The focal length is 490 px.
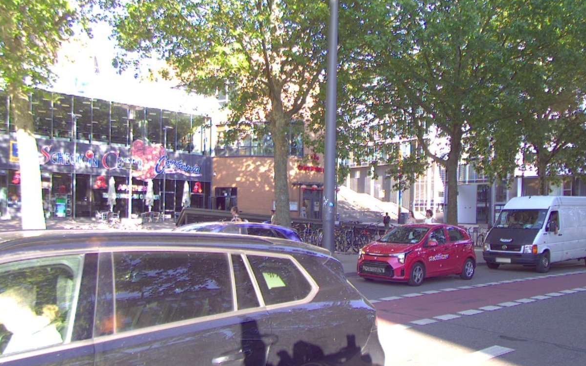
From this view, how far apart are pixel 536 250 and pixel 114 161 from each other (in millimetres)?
34390

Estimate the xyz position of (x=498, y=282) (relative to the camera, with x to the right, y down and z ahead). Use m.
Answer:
(5.07, 2.37, 11.96)

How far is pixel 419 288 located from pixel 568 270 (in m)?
7.55

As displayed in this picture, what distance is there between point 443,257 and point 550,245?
545cm

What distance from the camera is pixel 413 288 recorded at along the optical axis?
10522 mm

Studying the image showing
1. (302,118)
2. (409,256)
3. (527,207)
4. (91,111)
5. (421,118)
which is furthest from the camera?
(91,111)

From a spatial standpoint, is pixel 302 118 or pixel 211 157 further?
pixel 211 157

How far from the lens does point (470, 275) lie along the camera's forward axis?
513 inches

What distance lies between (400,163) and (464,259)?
63.3 feet

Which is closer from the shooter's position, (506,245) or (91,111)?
(506,245)

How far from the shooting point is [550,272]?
1478cm

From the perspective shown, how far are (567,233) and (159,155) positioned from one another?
34.5 m

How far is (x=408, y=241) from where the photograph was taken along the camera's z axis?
11726 mm

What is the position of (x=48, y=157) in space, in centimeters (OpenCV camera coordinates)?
(-1901, -191, 3765)

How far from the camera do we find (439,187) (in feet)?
237

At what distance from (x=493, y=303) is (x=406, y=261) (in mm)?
2662

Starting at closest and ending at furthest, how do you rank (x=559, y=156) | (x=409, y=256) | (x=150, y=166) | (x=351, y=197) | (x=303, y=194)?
(x=409, y=256), (x=559, y=156), (x=150, y=166), (x=303, y=194), (x=351, y=197)

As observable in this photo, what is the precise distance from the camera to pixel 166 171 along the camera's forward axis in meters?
43.7

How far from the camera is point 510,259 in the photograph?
1558 cm

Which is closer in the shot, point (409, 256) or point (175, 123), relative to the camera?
point (409, 256)

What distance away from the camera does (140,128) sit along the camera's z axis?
44.6 meters

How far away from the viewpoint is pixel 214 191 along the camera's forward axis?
1829 inches

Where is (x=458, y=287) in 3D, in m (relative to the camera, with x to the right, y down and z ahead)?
(3.74, 2.28, 10.92)
